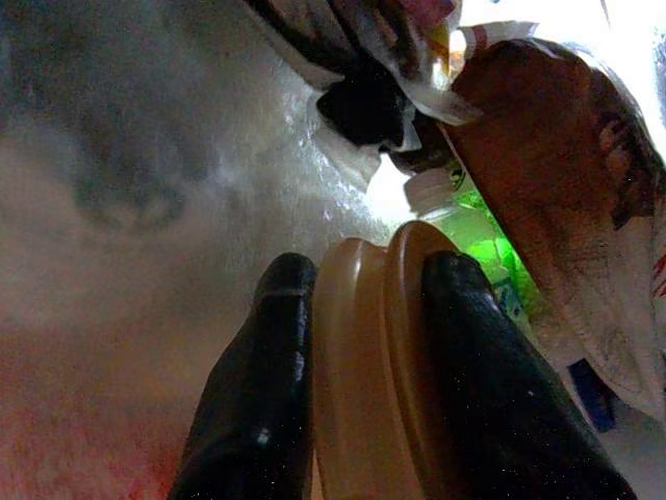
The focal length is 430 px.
[request] Give me the range from the camera to the tan tub at column 370, row 364. Tell me briefly.
[reply] 69 mm, roughly.
[request] At what distance from the camera does pixel column 325, row 368 appear? Tell me briefly.
[reply] Estimated at 69 mm.
[request] Estimate, in the real 3D scene, the distance from pixel column 416, row 229 to the tan tub at column 370, row 364. Tell me briefly.
[reply] 34 mm or so.
